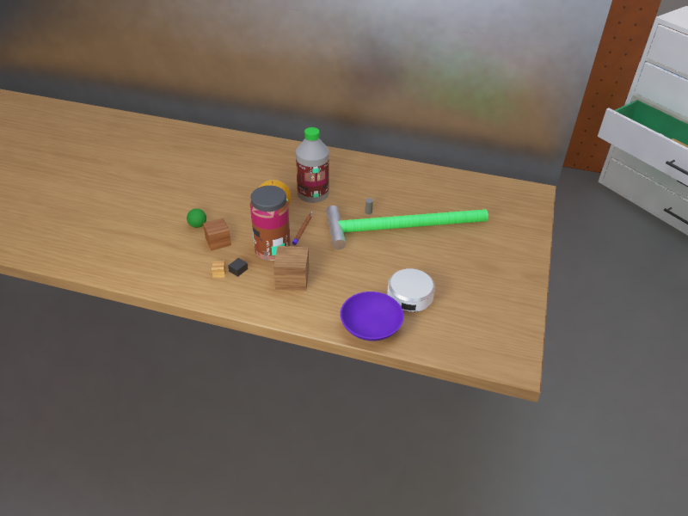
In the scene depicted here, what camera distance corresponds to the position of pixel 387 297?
1.14 m

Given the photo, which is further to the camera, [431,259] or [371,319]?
[431,259]

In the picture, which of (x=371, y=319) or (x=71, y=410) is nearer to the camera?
(x=371, y=319)

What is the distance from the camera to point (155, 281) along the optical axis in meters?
1.20

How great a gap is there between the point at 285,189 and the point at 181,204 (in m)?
0.24

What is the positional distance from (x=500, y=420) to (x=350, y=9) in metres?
1.22

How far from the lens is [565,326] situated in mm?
2157

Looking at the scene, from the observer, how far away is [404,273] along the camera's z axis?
46.32 inches

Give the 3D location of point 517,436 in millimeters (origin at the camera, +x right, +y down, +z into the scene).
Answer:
(501, 516, 1843)

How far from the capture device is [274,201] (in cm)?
116.0

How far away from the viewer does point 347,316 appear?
3.682 feet

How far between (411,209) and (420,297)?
0.982ft

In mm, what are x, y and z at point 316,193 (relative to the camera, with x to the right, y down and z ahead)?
(-60, -138, 1368)

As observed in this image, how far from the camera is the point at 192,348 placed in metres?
2.06

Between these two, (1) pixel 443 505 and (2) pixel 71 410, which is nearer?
(1) pixel 443 505

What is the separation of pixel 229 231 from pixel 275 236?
111 mm

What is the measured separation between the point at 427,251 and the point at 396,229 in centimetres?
8.9

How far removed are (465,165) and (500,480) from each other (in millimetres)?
863

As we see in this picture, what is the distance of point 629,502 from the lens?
1.70 m

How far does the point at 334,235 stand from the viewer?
126.9 centimetres

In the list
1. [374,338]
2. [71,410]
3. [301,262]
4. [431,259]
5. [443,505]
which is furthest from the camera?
[71,410]

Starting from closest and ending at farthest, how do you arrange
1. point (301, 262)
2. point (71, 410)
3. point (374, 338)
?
1. point (374, 338)
2. point (301, 262)
3. point (71, 410)

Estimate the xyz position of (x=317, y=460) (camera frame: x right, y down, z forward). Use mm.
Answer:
(-73, 565, 1776)
